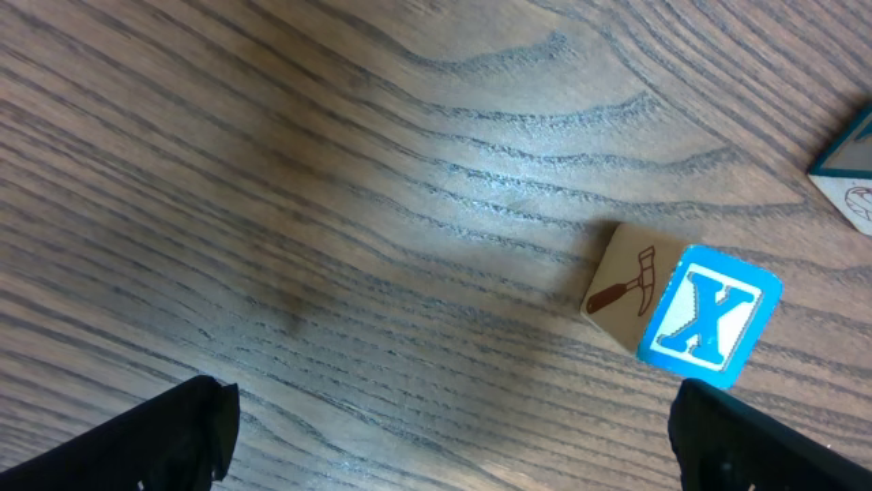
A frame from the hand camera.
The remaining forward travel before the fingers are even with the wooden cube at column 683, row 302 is 1.8 centimeters.
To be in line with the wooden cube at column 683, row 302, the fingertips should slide 5.9 centimeters to the right.
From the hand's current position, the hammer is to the right.
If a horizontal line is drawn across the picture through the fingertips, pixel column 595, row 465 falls below it.
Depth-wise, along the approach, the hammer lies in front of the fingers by 3.4 centimeters.
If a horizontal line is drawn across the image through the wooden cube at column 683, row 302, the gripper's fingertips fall below it.
